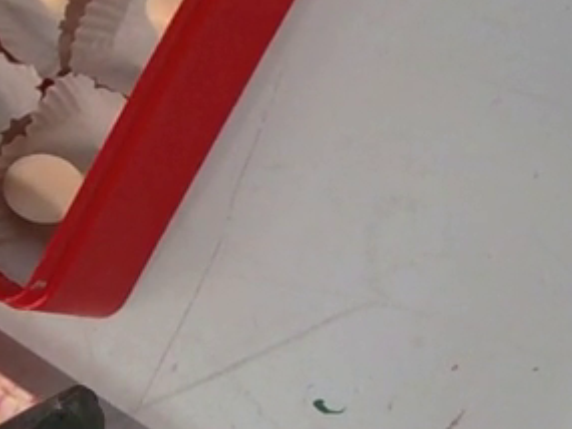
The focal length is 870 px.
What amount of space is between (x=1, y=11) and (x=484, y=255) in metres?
0.22

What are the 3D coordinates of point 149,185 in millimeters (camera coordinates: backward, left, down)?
(-326, 49, -10)

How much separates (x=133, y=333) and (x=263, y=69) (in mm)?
119

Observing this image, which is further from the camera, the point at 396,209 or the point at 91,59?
the point at 91,59

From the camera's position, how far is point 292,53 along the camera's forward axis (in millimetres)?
355

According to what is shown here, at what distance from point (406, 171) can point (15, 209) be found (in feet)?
0.52

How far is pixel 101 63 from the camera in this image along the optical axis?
35.9 cm

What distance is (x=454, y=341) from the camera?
1.032 ft

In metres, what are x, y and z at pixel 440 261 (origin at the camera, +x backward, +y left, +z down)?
(-0.321, -0.058, 0.018)

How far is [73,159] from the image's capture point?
0.36 meters

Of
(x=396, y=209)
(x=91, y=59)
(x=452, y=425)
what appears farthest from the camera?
(x=91, y=59)

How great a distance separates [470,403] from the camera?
308 mm

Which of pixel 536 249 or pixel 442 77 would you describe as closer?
pixel 536 249

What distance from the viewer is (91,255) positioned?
12.32 inches

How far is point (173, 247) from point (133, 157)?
0.195 ft

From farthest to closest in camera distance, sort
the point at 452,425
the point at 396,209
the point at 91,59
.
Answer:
the point at 91,59
the point at 396,209
the point at 452,425

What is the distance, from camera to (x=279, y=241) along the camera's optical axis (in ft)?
1.12

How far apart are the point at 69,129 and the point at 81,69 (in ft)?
0.08

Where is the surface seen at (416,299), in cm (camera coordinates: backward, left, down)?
(-32.2, -4.9, 3.2)

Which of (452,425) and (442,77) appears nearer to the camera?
(452,425)

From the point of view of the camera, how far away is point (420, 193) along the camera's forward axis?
32.9cm

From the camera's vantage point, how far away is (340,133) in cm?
34.2

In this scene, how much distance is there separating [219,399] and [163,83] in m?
0.12
